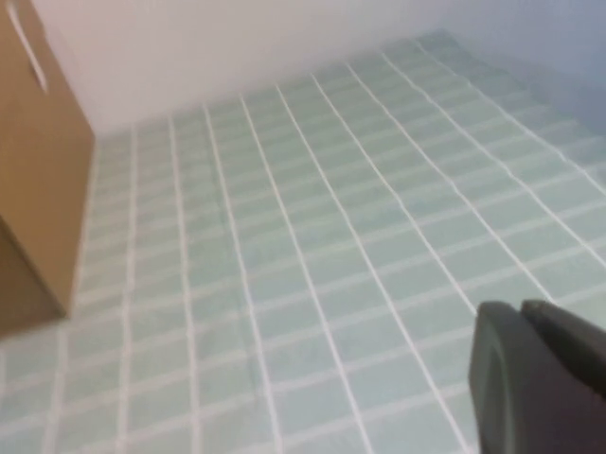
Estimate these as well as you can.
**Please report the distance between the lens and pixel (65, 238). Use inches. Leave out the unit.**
19.2

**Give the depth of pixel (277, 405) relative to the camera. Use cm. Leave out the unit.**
36.4

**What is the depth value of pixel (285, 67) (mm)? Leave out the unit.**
700

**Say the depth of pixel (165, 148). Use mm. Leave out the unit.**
645

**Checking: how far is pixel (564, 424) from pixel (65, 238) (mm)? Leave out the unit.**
480

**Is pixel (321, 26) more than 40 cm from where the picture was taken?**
Yes.

